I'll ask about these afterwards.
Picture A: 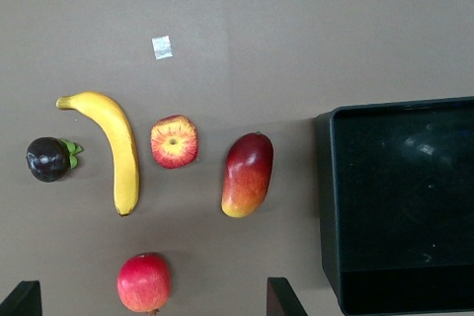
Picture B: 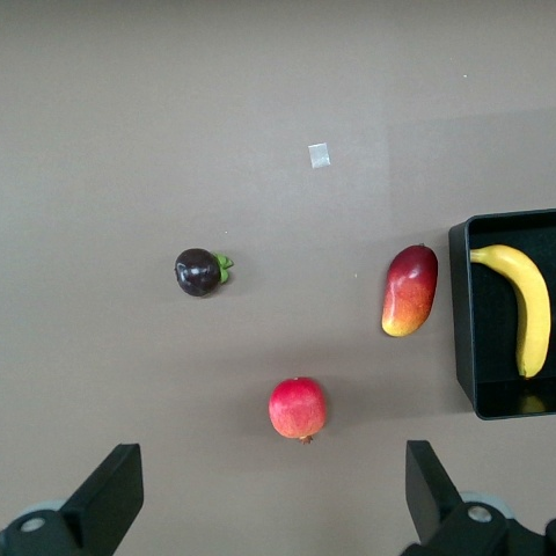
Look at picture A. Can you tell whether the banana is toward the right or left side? Left.
